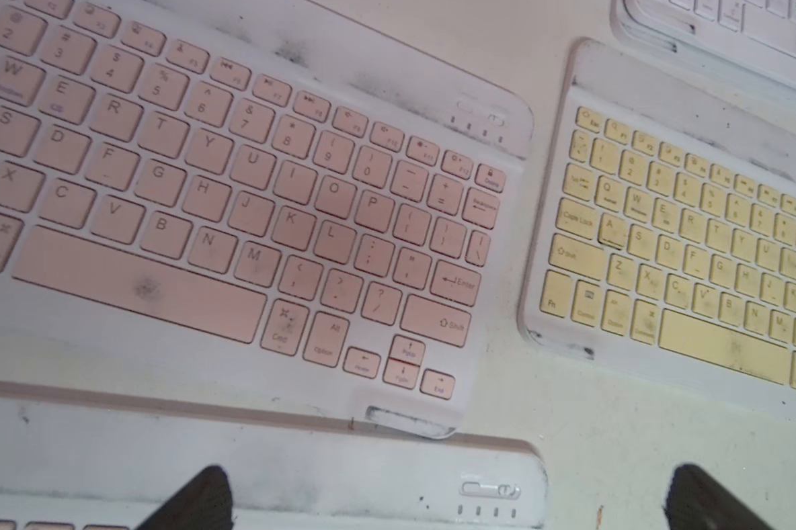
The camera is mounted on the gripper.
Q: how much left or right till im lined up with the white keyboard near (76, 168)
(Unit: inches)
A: left by 5.4 inches
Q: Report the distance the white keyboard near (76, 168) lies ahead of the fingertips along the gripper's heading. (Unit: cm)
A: 9.6 centimeters
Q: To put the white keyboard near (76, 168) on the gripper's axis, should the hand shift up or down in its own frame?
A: up
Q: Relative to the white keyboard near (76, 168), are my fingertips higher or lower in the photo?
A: lower
